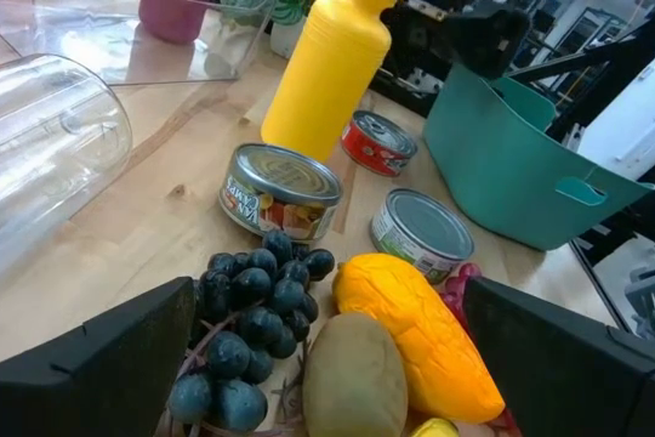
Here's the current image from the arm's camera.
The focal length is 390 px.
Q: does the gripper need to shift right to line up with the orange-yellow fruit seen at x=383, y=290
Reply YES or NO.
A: YES.
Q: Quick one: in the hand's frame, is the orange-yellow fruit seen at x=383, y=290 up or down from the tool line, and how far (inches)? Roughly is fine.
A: Down: 2 inches.
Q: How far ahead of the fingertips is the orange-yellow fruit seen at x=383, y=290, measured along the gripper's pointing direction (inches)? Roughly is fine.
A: Roughly 4 inches.
